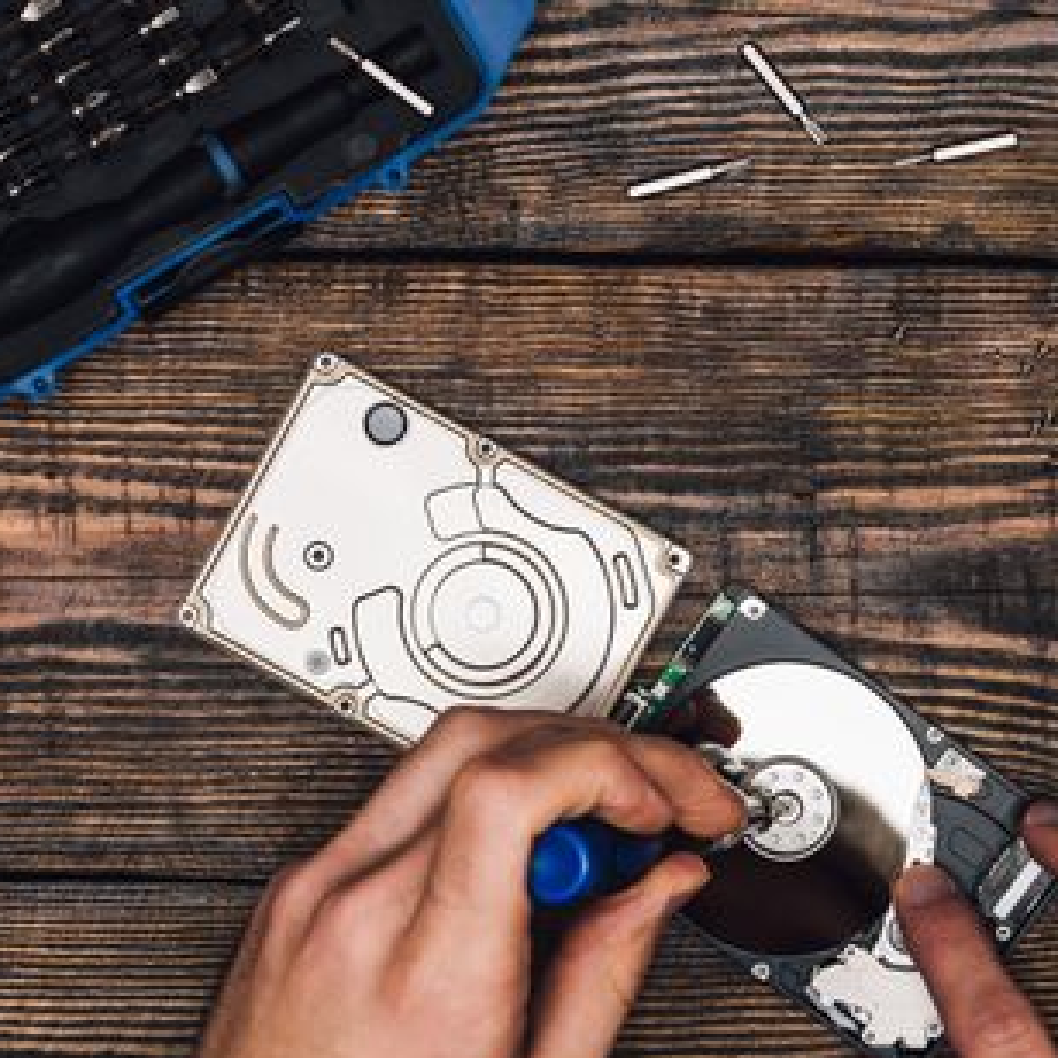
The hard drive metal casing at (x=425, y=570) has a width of 7.7 centimeters.
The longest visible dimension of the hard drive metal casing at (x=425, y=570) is 10.8 centimeters.
